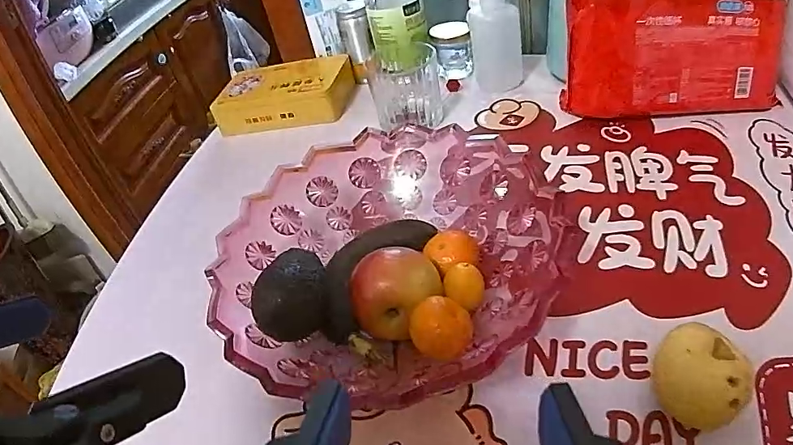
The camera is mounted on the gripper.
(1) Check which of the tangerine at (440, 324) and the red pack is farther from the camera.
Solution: the red pack
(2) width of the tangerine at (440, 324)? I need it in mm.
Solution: 40 mm
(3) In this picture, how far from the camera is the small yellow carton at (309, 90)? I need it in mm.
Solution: 571 mm
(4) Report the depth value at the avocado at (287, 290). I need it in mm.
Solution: 325 mm
